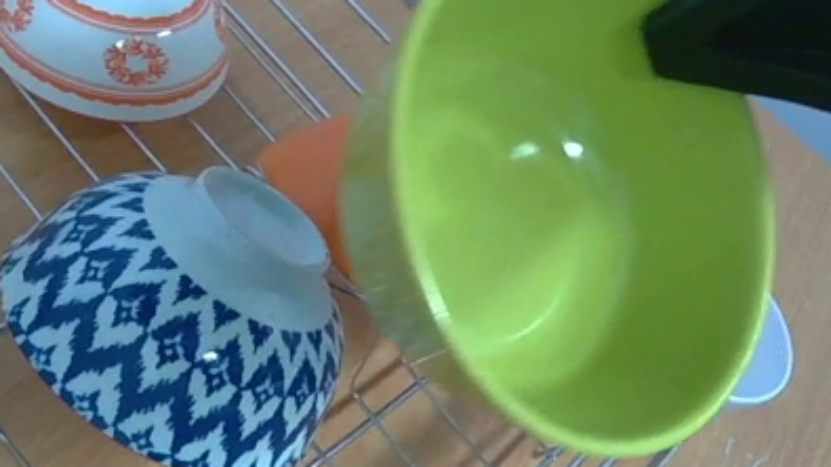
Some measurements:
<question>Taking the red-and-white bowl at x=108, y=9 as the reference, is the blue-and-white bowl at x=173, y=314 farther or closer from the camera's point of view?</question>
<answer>closer</answer>
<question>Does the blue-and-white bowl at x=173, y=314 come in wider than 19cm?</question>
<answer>no</answer>
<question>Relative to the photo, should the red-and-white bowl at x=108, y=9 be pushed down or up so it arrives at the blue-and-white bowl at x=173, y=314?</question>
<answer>down</answer>
